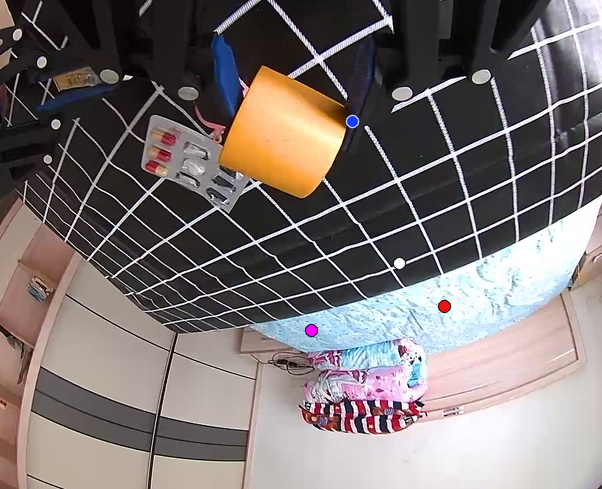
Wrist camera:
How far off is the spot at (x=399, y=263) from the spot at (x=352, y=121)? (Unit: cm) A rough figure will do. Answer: About 21 cm
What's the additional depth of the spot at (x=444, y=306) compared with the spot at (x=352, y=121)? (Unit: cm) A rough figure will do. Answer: About 88 cm
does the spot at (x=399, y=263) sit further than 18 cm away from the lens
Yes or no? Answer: Yes
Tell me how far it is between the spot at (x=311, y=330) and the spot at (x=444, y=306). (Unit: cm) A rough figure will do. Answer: About 61 cm
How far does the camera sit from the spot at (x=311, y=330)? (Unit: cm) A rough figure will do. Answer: About 124 cm
